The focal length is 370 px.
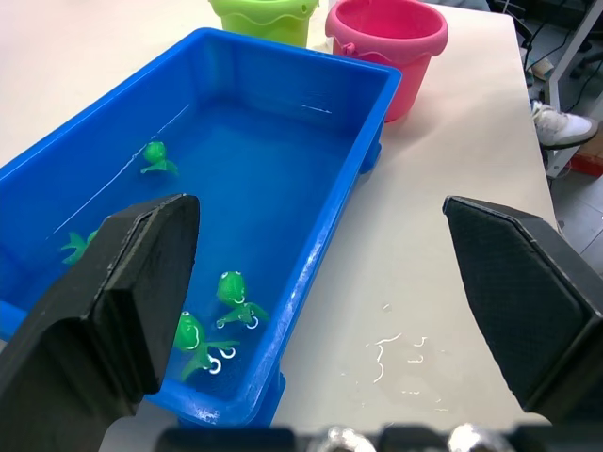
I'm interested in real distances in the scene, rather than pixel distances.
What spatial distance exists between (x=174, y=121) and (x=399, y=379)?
28.1 centimetres

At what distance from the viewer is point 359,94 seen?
0.334 meters

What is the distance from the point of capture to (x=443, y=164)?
1.164 feet

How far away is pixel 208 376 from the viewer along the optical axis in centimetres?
20.2

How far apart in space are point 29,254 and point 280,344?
0.605ft

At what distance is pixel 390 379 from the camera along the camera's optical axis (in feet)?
0.719

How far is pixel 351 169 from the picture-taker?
23.6 centimetres

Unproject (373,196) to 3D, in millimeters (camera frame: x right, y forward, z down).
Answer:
(64, 322, -26)

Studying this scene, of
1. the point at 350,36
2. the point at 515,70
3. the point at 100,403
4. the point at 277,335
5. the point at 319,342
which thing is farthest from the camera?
the point at 515,70

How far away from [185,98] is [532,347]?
13.52 inches

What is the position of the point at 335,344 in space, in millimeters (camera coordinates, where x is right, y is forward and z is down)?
(22, 231, 74)

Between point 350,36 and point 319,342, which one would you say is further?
point 350,36

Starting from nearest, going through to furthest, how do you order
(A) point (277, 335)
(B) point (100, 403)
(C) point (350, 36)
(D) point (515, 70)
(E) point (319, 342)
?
(B) point (100, 403) < (A) point (277, 335) < (E) point (319, 342) < (C) point (350, 36) < (D) point (515, 70)

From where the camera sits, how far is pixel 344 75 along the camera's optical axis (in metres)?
0.328

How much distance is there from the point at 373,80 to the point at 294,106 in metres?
0.081

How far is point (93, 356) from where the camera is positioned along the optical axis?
0.058m

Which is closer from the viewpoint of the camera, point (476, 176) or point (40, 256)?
point (40, 256)

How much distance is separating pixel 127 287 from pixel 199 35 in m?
0.335

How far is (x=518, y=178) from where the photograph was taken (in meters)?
0.345

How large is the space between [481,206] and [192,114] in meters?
0.324

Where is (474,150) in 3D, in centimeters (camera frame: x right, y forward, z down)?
(17.6, 37.0, -7.7)

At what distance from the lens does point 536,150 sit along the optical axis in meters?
0.376

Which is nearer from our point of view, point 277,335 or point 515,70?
point 277,335
